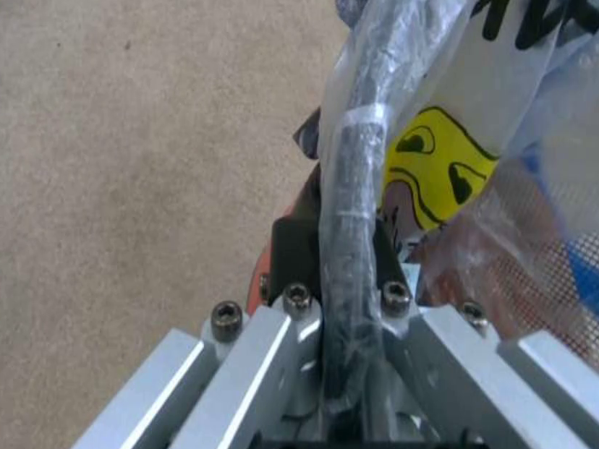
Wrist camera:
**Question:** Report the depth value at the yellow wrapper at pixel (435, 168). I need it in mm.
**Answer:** Maybe 182 mm.

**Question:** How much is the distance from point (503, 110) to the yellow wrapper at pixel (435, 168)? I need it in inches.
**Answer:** ~1.5 in

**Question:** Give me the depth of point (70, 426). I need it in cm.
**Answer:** It's 33.6 cm away.

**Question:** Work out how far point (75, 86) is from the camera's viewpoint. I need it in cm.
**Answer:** About 43.5 cm from the camera.

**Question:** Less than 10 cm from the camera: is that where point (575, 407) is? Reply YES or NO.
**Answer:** YES

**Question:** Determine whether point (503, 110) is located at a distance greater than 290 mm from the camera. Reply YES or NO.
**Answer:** NO

